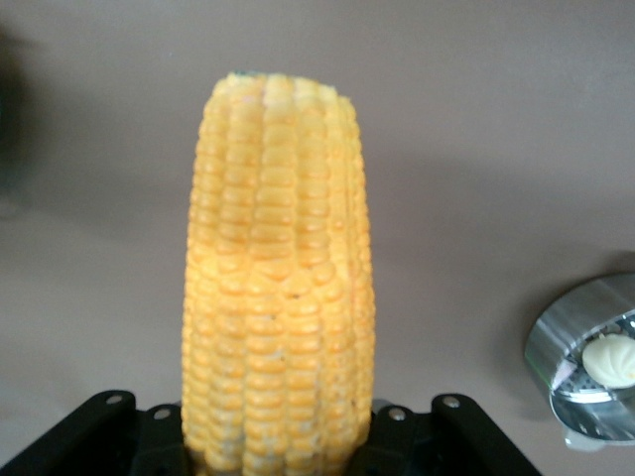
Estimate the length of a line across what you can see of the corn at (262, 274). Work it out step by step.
Actual span ≈ 4.7 cm
Edge pixels: (186, 274), (370, 274)
Span in the image = 370 − 186 = 184 px
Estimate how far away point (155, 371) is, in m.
0.612
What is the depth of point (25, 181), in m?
0.489
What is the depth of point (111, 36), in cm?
41.8
